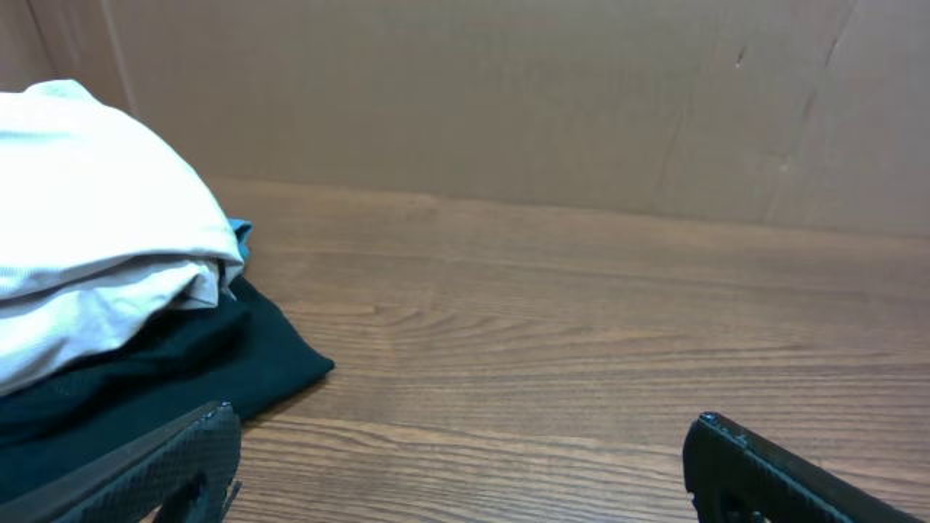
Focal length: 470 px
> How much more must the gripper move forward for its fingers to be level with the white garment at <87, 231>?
149 mm
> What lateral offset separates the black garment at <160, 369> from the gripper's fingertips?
left by 166 mm
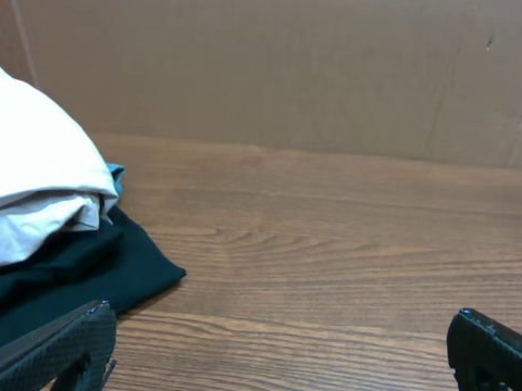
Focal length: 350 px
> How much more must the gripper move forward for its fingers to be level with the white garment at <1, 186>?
138 mm
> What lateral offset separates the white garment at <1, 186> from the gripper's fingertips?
left by 187 mm
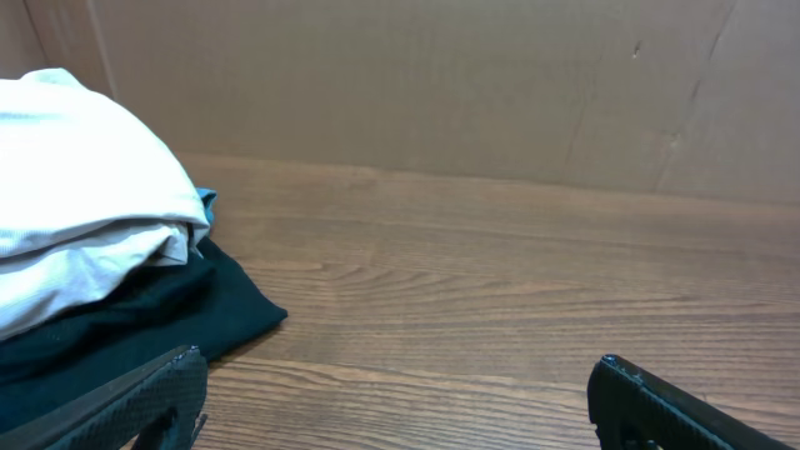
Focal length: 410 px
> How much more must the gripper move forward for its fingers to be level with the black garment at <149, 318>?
138 mm
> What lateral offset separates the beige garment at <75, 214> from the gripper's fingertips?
left by 186 mm
